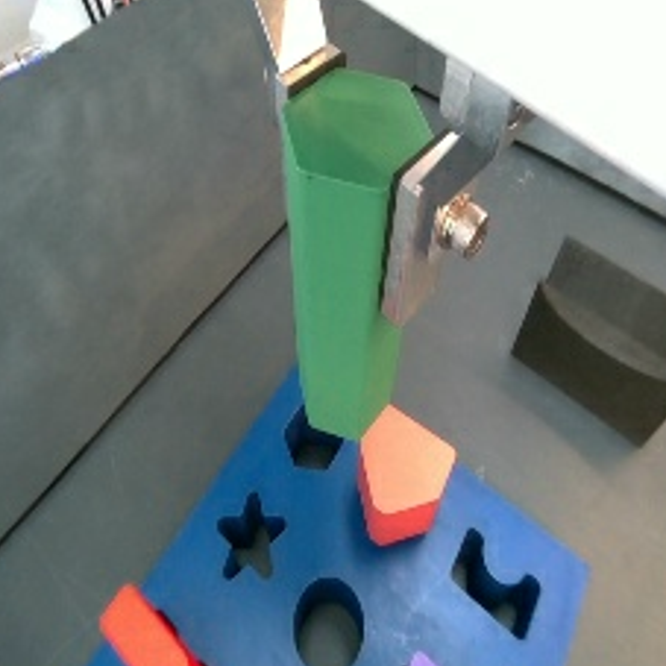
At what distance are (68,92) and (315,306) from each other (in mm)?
348

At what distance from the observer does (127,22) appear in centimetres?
40.9

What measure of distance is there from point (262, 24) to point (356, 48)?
47.2 cm

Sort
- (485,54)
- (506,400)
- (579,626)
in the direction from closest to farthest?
(485,54) → (579,626) → (506,400)

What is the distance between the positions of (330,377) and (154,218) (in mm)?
313

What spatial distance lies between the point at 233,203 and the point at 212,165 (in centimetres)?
3.4

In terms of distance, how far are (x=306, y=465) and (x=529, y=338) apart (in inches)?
8.38

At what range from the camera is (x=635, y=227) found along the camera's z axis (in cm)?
51.0

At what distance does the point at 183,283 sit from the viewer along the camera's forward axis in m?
0.44

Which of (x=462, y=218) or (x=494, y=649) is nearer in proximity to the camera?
(x=462, y=218)

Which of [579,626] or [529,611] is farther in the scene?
[579,626]

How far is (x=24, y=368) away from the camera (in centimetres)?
35.9

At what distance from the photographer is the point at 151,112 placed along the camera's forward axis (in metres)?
0.42

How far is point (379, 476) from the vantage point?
0.885ft

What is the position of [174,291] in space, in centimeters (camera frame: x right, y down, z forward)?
(-14.9, -2.9, 43.1)

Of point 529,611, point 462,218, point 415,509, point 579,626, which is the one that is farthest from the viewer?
point 579,626

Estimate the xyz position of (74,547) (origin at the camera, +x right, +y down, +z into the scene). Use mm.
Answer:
(-201, 125, 350)

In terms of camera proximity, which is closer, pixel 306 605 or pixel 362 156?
pixel 362 156

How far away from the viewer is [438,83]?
614mm

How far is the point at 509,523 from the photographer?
1.008 feet

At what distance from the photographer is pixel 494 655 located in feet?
0.89

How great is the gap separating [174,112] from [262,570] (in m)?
0.32

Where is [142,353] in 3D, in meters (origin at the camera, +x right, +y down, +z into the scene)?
(-0.173, 0.014, 0.413)
